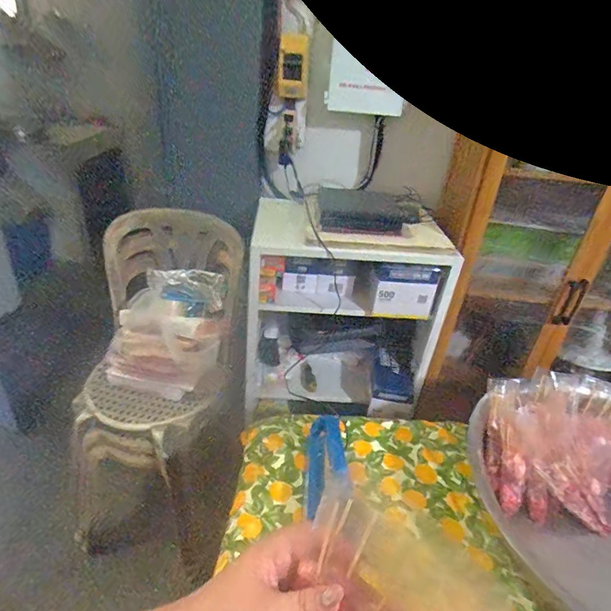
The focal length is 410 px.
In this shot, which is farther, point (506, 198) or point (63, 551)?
point (63, 551)

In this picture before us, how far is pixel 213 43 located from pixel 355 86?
0.371 metres

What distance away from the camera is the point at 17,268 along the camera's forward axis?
179.2cm

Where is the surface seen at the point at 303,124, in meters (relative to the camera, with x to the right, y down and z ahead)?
(-0.005, -0.495, 1.125)

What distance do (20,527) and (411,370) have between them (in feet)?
4.297

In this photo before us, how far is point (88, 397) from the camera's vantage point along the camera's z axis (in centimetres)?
107.4

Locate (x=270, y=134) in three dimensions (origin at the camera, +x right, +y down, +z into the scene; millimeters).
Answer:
(-98, -478, 1145)

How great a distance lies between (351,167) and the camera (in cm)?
116.2

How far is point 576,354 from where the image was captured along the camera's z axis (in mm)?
1114

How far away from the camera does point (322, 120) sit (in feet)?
3.574

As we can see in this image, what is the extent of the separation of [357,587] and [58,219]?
2.068 meters

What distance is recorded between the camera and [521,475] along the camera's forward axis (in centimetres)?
79.7

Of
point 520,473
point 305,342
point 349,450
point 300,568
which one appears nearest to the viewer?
point 300,568

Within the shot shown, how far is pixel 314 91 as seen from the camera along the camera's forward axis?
3.585ft

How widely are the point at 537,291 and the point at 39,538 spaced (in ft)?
5.327

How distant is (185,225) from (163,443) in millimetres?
639

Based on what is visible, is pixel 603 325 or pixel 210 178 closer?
pixel 603 325

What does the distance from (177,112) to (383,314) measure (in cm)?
77.7

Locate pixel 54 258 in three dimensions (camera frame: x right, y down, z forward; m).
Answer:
(-1.227, -0.232, 2.007)

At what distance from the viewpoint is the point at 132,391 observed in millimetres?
1108

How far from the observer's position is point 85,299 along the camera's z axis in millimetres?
2120

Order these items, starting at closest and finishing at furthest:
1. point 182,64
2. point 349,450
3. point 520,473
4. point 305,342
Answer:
1. point 520,473
2. point 349,450
3. point 182,64
4. point 305,342

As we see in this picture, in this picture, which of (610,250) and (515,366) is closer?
(610,250)
